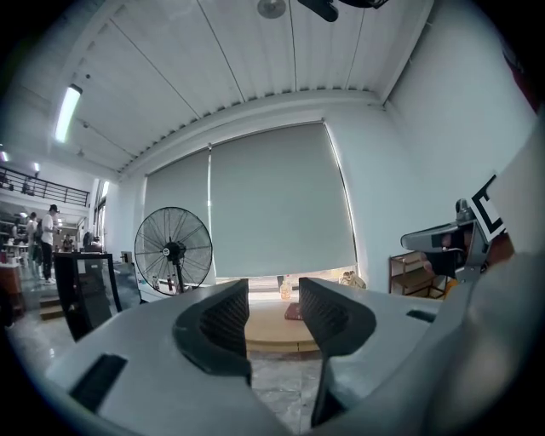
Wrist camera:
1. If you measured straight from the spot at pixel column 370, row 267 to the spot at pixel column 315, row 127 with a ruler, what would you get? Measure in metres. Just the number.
1.829
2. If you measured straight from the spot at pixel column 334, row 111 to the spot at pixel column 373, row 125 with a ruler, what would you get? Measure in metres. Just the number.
0.538
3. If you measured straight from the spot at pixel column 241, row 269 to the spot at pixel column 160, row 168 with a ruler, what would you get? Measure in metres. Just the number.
2.377
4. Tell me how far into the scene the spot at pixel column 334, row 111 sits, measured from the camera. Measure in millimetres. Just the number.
1300
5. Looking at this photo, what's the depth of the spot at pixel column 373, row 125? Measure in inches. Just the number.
47.1
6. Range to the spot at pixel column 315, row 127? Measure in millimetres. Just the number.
1523
